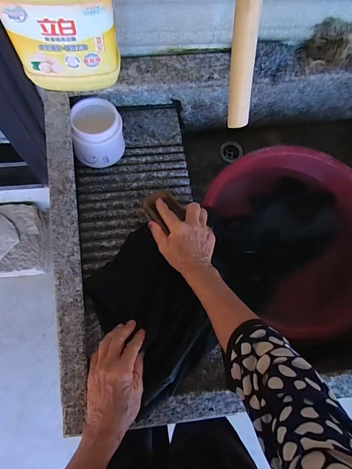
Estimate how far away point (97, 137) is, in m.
0.460
